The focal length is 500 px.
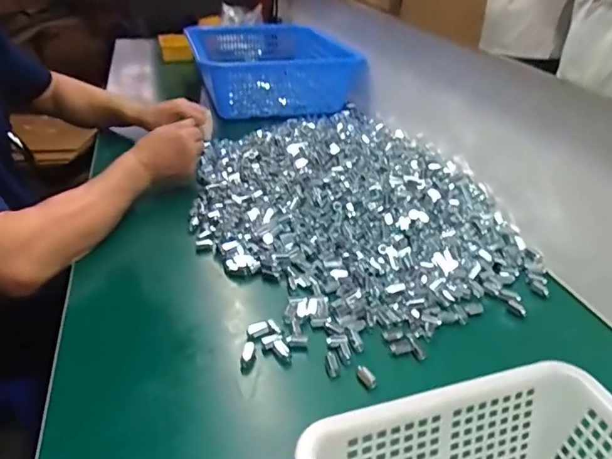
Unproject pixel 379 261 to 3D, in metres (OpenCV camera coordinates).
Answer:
(0.090, 0.040, 0.611)

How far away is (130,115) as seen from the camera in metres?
1.018

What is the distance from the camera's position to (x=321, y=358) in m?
0.498

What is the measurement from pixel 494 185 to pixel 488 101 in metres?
0.126

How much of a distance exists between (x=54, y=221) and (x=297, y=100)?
65.1 centimetres

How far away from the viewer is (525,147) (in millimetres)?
688

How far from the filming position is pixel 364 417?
0.339 meters

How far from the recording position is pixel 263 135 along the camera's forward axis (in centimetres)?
86.6

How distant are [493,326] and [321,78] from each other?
0.716 meters

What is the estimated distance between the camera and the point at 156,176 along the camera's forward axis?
74.2 cm

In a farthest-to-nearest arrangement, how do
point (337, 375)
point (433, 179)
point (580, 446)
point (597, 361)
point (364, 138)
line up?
point (364, 138), point (433, 179), point (597, 361), point (337, 375), point (580, 446)

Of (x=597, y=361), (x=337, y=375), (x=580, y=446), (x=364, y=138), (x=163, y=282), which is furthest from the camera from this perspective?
(x=364, y=138)

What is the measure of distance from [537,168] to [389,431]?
46.6 centimetres

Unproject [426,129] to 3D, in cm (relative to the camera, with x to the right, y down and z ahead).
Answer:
(22.3, -18.6, 92.6)

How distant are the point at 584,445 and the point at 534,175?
1.293ft

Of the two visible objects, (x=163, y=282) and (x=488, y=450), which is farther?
(x=163, y=282)

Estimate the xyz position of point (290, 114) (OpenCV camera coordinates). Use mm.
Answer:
(-34, -253, 1097)

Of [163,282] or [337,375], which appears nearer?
[337,375]

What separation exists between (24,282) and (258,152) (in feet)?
1.256

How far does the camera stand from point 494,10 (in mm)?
1469

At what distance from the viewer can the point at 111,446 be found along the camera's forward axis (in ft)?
1.758

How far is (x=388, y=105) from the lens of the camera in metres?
1.060

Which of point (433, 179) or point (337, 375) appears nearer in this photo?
point (337, 375)
